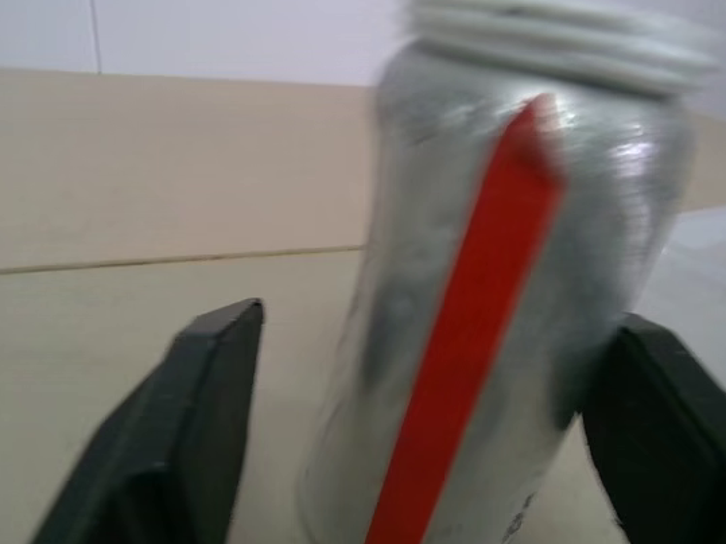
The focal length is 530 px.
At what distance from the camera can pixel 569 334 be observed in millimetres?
74

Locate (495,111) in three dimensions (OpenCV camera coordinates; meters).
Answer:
(0.016, -0.019, 0.064)

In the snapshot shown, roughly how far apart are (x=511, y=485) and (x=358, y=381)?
0.100ft

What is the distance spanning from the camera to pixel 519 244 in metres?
0.07

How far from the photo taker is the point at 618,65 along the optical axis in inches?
2.56

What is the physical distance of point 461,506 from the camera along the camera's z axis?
84 mm

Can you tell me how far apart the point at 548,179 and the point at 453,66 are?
20 mm

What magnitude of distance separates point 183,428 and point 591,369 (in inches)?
2.34

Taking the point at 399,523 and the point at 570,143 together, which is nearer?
the point at 570,143

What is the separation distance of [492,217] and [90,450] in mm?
56

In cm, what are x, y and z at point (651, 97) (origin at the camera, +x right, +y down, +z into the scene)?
(3.6, -2.2, 6.7)

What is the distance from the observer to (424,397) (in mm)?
77

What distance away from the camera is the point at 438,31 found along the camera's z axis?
70 mm

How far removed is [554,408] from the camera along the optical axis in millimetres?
81

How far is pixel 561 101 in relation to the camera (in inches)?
2.52

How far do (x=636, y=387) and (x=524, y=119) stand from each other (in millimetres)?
40

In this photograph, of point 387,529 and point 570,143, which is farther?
point 387,529

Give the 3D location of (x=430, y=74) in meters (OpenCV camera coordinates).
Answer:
(0.009, -0.026, 0.070)

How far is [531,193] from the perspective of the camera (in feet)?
0.21

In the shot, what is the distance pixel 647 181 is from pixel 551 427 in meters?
0.04
